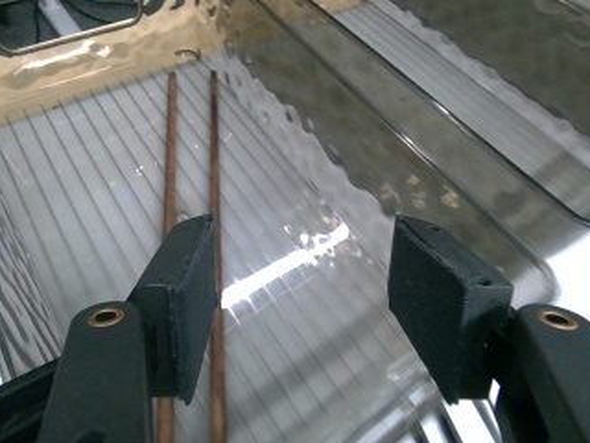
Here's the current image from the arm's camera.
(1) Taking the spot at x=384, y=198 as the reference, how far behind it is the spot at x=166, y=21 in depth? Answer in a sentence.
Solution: Compared with the spot at x=384, y=198, the spot at x=166, y=21 is farther from the lens by 66 millimetres.
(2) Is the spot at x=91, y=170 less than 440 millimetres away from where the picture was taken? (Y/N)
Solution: Y.
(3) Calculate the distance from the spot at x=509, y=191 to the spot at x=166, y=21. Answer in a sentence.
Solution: Measured point to point, the spot at x=509, y=191 and the spot at x=166, y=21 are 224 millimetres apart.
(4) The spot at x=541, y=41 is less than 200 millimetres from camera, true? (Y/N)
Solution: N.
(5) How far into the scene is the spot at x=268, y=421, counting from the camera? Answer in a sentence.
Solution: In camera coordinates, the spot at x=268, y=421 has a depth of 168 millimetres.
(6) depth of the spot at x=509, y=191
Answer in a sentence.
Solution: From the viewpoint of this photo, the spot at x=509, y=191 is 167 millimetres away.
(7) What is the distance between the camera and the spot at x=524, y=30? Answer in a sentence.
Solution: The camera depth at the spot at x=524, y=30 is 287 millimetres.
